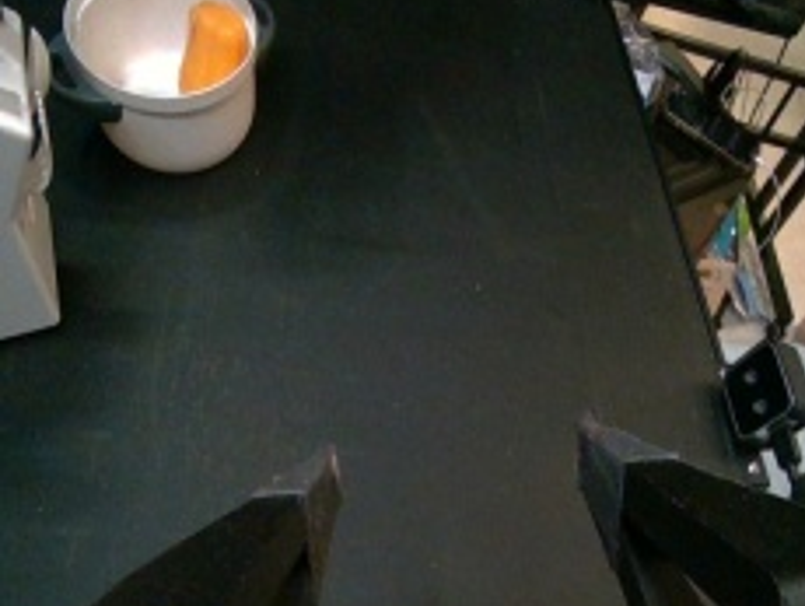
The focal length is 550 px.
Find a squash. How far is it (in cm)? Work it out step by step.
Location: (215, 43)
Endpoints: (188, 44), (247, 54)
Span in pixels = √((247 − 188)² + (54 − 44)²) = 60 px
Actual span ≈ 3.9 cm
Distance = focal length × actual span / span in pixels = 550 × 3.9 / 60 = 35.8 cm
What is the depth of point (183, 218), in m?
0.367
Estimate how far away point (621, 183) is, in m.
0.485
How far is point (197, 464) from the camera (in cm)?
30.5
